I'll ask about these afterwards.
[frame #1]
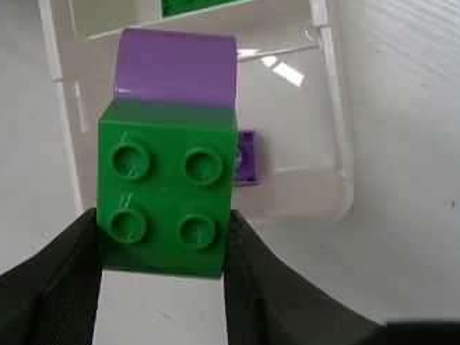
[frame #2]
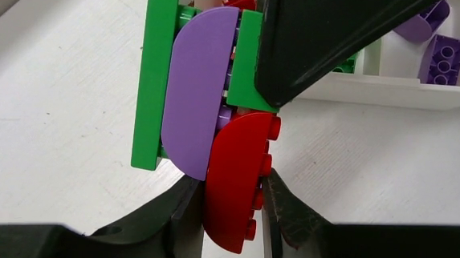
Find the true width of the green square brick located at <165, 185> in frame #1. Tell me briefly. The width of the green square brick located at <165, 185> in frame #1 is 1.2 inches.
